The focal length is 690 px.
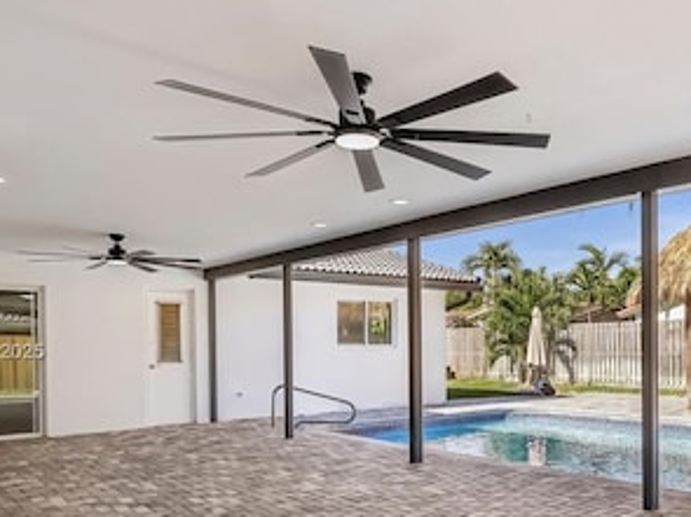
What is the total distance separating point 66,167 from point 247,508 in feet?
9.72

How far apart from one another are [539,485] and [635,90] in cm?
376

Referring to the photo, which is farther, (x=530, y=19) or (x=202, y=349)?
(x=202, y=349)

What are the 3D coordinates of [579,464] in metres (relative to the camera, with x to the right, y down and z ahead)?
(3.00, 2.65, 8.32)

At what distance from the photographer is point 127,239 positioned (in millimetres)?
9510

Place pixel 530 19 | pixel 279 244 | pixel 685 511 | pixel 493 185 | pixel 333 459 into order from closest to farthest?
pixel 530 19 → pixel 685 511 → pixel 493 185 → pixel 333 459 → pixel 279 244

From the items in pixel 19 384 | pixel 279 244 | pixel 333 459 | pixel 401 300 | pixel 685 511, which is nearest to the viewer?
pixel 685 511

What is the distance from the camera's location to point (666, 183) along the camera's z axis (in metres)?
4.88

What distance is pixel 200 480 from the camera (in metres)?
7.00

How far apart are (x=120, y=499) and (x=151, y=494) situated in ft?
0.82

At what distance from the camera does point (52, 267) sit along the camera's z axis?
11421 mm

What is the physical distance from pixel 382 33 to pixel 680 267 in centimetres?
924

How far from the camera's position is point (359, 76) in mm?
3633

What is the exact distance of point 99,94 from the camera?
167 inches

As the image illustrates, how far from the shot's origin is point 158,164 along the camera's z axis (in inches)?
227

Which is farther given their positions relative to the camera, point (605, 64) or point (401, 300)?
point (401, 300)

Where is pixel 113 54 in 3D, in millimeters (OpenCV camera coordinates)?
(-1009, -905, 3666)

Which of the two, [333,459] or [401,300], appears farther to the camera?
[401,300]

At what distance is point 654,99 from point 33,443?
940 cm

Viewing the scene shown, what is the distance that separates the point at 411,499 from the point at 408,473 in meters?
1.16

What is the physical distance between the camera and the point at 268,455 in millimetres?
8455

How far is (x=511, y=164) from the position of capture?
5267 millimetres

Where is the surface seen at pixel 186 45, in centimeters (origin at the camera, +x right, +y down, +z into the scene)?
(-66, -92, 348)
